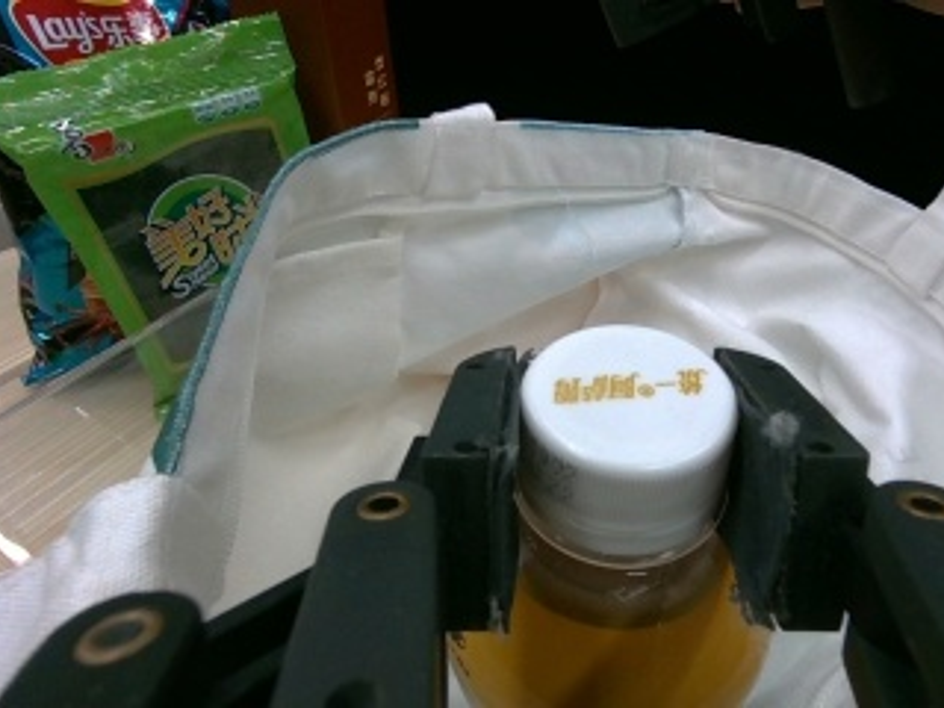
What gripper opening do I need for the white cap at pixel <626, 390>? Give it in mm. roughly 26 millimetres
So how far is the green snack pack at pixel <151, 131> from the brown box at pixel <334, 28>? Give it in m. roughly 0.088 metres
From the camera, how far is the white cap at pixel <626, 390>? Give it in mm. roughly 90 millimetres
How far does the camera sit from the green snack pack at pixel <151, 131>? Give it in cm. roughly 24.8 centimetres
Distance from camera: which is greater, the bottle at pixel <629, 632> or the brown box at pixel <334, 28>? the brown box
